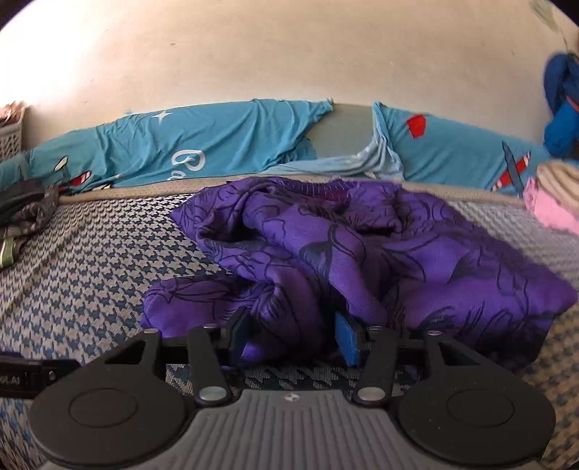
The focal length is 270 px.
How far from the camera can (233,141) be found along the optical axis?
490 mm

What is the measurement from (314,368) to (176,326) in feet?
0.35

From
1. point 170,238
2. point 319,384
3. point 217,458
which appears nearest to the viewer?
point 217,458

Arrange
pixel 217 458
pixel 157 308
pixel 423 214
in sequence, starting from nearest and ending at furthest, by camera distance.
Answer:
1. pixel 217 458
2. pixel 157 308
3. pixel 423 214

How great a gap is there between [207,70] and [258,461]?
671 millimetres

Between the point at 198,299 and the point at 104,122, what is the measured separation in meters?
0.67

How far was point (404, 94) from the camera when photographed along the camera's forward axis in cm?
51.7

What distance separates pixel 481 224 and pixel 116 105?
2.816 feet

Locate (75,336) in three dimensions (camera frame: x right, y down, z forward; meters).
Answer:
(-0.207, 0.082, 0.188)

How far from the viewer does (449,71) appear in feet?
1.55

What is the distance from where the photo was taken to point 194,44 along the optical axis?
459mm

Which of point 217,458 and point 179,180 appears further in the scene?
point 179,180

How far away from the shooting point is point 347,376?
0.17 m

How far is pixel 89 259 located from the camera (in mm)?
301

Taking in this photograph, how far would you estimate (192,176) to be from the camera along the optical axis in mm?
503

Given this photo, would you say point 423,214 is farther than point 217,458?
Yes

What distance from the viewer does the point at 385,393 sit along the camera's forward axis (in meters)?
0.06

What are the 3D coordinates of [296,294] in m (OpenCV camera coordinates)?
(0.003, 0.023, 0.145)

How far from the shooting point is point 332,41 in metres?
0.46

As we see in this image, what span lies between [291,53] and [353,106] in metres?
0.19

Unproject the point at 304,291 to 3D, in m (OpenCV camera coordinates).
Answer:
(0.007, 0.022, 0.145)

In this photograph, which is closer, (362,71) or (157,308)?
(157,308)

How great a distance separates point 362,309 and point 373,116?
484 mm
